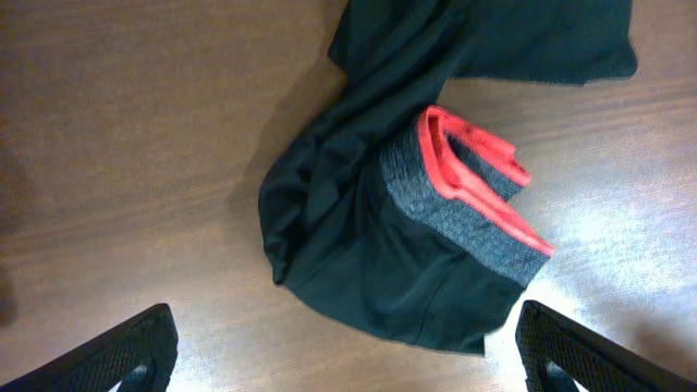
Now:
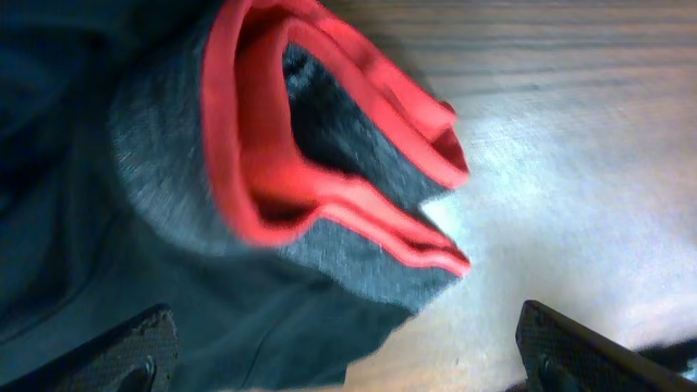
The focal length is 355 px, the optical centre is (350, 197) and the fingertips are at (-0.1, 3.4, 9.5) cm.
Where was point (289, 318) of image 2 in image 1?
[444, 289]
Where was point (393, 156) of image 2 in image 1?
[489, 167]
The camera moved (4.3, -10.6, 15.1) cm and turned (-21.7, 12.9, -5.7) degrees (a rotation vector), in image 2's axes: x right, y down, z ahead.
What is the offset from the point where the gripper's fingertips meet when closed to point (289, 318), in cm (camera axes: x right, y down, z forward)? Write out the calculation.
In image 1: (444, 289)
Lens distortion: small
Without the rotation = (444, 289) rotated by (21.7, -12.9, 5.7) degrees = (357, 156)
Parallax in y = 156 - 318 = -162 px
Pixels from centre = 156 - 197 = -41 px
Depth = (focal length * move down - pixels from centre * move ahead) / parallax = (355 * (-10.6) - (-41) * 15.1) / (-162) = (-3763 - (-619.1)) / (-162) = -3143.9 / (-162) = 19.4 cm
Right of the camera = (x - centre x) * depth / focal length = (289 - 350) * 19.4 / 355 = -3.3 cm
Down from the camera = (y - centre y) * depth / focal length = (318 - 197) * 19.4 / 355 = 6.6 cm
Offset = (right, down, depth) - fingertips = (-3.3, 6.6, 19.4) - (-0.1, 3.4, 9.5) = (-3.2, 3.2, 9.9) cm
Is that point where the fingertips would close? no
